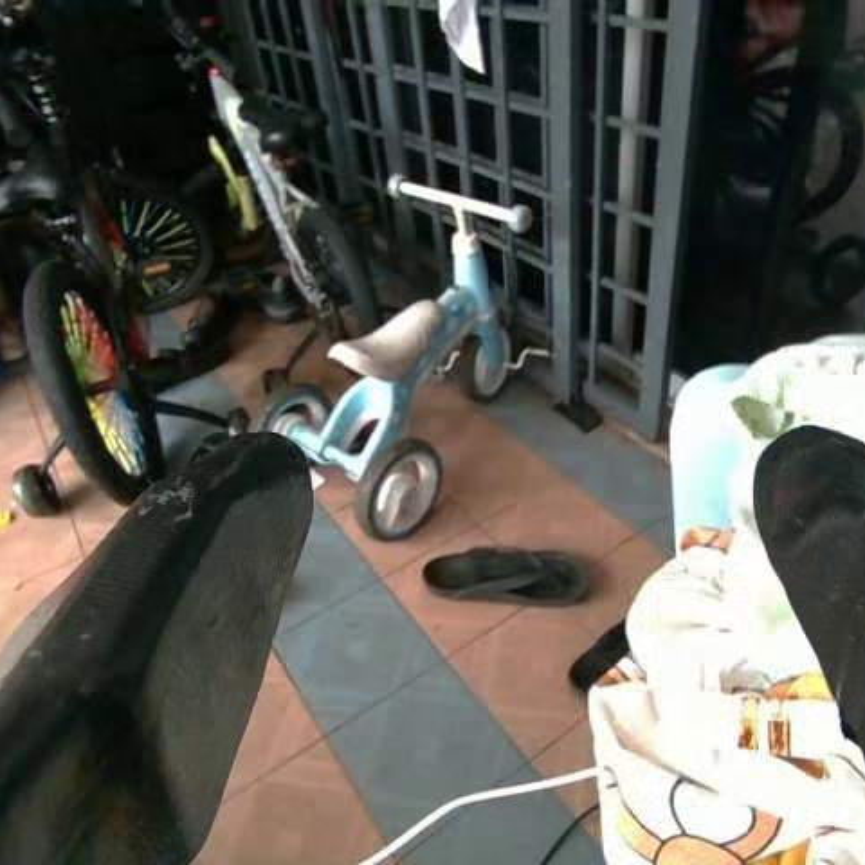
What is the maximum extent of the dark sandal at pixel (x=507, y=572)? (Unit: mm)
254

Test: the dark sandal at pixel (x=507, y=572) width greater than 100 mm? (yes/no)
no

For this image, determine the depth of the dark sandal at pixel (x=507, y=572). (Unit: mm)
1097

